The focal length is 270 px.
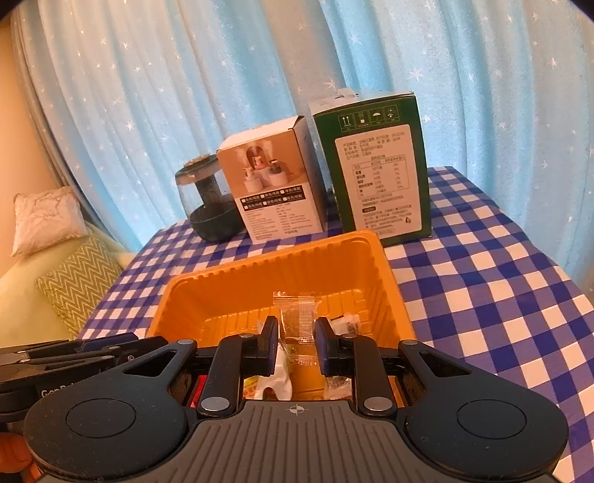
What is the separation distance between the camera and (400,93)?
0.27 meters

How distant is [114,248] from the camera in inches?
47.58

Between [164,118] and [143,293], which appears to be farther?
[164,118]

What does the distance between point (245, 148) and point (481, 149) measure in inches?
22.54

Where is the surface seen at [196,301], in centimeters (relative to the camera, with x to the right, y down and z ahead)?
(-13.6, 6.0, 35.9)

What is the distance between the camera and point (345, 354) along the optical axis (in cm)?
9.3

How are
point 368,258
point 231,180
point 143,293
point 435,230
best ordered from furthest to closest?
point 143,293 → point 231,180 → point 435,230 → point 368,258

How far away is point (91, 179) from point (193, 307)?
1.20m

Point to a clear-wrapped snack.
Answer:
(297, 323)

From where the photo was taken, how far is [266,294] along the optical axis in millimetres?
348

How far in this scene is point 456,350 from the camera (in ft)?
0.77

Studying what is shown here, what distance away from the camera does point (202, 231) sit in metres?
0.54

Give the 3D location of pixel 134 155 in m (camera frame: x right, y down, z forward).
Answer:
(-0.602, -0.378, 0.863)

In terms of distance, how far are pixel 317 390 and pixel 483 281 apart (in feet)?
0.76

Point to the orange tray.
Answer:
[386,275]

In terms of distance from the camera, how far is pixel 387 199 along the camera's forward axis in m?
0.35

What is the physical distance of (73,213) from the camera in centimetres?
104.6

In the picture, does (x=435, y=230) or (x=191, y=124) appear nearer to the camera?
(x=435, y=230)

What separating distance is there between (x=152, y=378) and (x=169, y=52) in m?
0.88
